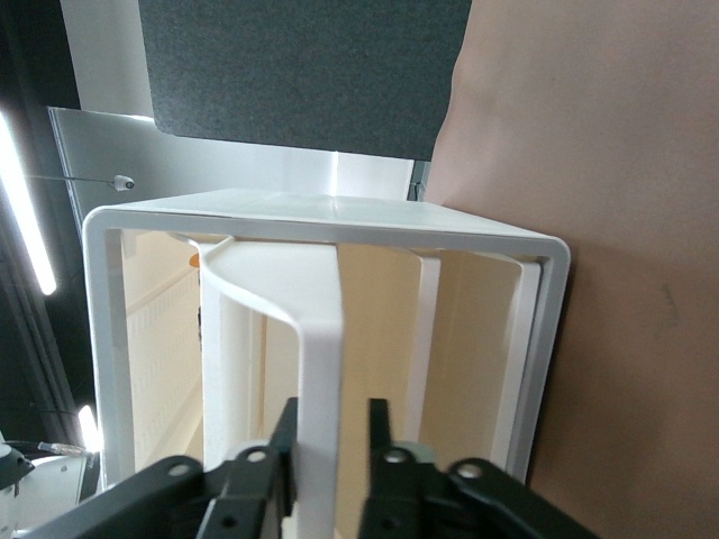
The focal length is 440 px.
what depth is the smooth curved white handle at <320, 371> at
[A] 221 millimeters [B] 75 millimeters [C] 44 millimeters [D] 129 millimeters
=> [D]
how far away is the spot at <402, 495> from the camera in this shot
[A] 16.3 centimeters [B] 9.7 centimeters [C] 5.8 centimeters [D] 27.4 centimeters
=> [B]
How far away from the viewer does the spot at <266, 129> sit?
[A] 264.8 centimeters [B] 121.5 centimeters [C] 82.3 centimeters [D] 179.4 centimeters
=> [A]
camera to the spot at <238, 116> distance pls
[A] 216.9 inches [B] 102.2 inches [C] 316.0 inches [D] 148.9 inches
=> [B]
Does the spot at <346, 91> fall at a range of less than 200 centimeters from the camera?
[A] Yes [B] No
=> [B]
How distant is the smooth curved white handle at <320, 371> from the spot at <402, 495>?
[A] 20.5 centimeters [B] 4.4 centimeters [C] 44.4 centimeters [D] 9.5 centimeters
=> [B]
